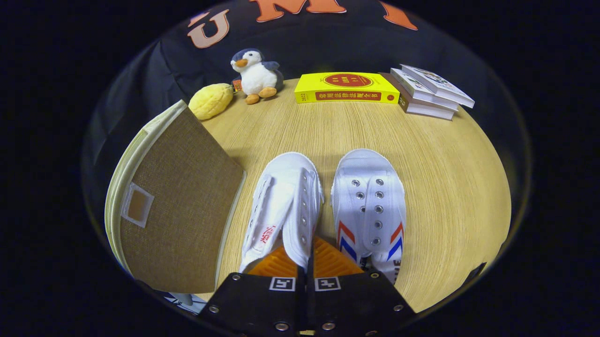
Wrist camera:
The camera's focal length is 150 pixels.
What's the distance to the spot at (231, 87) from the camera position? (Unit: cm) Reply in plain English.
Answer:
The range from the camera to the spot at (231, 87) is 42 centimeters.
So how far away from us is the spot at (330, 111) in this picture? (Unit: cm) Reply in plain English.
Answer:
Along the camera's viewing axis, the spot at (330, 111) is 31 centimeters out.
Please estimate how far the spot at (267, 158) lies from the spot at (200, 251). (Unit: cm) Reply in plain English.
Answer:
The actual distance between the spot at (267, 158) and the spot at (200, 251) is close to 20 centimeters.
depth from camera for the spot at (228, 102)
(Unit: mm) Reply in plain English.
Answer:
The camera sees the spot at (228, 102) at a depth of 423 millimeters.
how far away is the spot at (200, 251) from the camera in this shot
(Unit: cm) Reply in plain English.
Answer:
Looking through the camera, the spot at (200, 251) is about 14 centimeters away.
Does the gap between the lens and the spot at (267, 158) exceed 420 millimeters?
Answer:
No.
